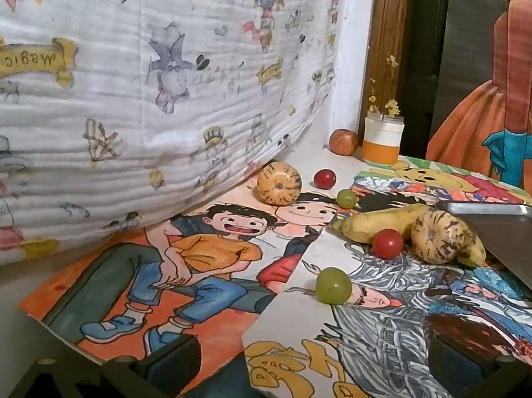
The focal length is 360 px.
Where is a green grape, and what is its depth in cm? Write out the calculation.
Position in the image: (333, 283)
Endpoints: (333, 267), (333, 304)
Apparent size = 304 - 267 = 37 px
Real size: about 2.6 cm
Distance = focal length * real size / apparent size = 360 * 2.6 / 37 = 25.3 cm
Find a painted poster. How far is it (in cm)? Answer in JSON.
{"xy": [531, 88], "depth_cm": 79.2}
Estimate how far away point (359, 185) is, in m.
0.558
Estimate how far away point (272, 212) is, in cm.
40.6
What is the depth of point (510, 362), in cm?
8.9
